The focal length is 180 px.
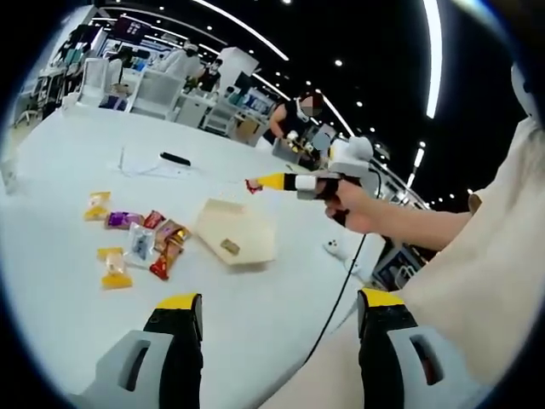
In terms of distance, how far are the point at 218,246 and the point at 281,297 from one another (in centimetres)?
17.8

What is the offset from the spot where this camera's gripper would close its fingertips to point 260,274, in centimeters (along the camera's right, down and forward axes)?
(-3.5, 9.8, 26.4)

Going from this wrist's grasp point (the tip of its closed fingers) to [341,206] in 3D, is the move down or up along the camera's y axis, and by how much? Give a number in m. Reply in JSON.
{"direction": "up", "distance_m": 0.054}

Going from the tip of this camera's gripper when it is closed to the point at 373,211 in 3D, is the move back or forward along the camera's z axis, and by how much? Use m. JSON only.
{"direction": "forward", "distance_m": 0.131}

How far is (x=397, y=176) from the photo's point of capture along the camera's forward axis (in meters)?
4.604

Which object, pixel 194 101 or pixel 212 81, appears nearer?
pixel 194 101

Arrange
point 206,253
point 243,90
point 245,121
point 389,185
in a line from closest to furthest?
point 206,253, point 243,90, point 245,121, point 389,185

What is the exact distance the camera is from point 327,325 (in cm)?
35.6

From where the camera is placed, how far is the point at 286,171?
1.348 m

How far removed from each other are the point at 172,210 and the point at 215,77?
4.038 meters

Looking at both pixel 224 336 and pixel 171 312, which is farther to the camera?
pixel 224 336

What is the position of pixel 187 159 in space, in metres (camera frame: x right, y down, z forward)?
(-0.322, -0.178, 0.581)

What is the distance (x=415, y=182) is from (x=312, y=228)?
18.280ft

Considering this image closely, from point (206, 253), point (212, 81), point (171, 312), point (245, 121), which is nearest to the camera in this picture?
point (171, 312)

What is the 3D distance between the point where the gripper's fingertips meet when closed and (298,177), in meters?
0.184

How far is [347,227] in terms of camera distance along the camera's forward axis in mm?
298

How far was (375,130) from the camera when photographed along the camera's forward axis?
13.973 ft

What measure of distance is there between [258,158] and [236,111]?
2.266 metres

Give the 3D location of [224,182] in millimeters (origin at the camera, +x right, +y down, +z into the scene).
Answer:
(-192, -96, 637)

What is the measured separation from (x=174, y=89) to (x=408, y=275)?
3.569 meters

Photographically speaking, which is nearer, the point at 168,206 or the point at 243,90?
the point at 168,206

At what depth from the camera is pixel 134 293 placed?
186mm

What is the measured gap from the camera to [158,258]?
10.12 inches

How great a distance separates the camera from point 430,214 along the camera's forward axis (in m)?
0.223

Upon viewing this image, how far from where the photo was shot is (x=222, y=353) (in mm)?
199

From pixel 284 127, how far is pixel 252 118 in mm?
3171

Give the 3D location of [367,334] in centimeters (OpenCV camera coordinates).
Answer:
(4.4, 6.1, 6.4)
